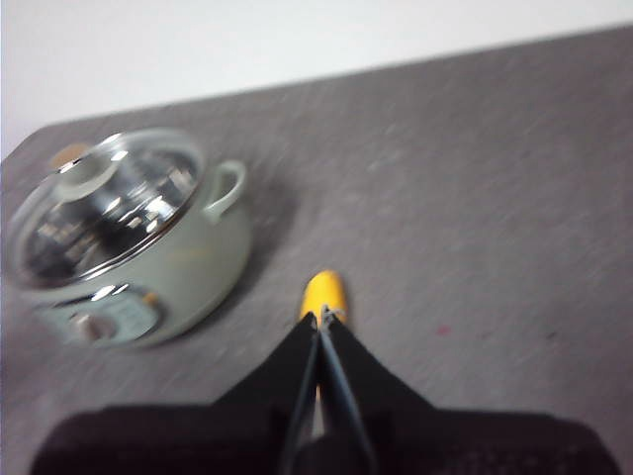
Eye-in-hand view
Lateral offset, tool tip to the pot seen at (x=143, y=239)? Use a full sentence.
The arm's lateral step to align the jaws with the pot seen at (x=143, y=239) is 6.3 inches left.
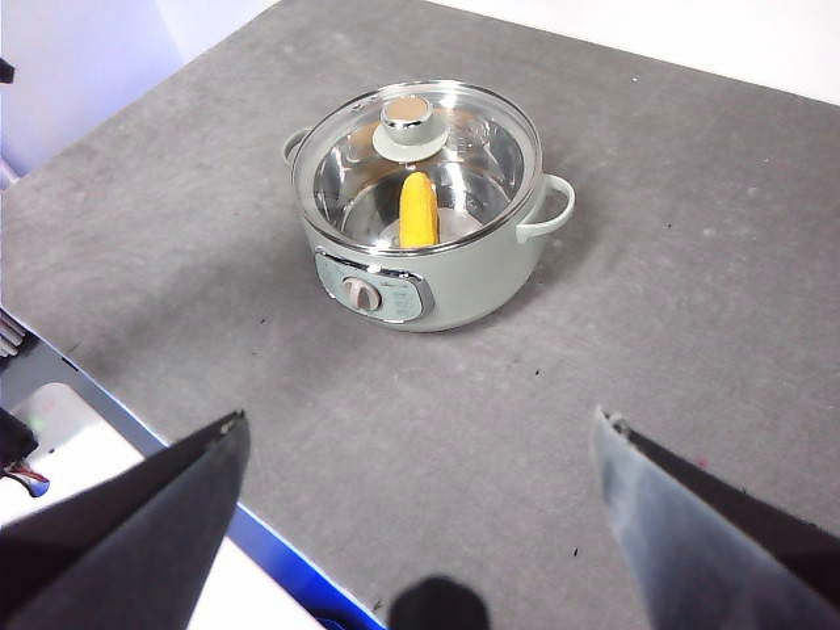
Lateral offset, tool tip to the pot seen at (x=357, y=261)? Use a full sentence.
The arm's lateral step to align the jaws with the pot seen at (x=357, y=261) is 2.5 inches left.
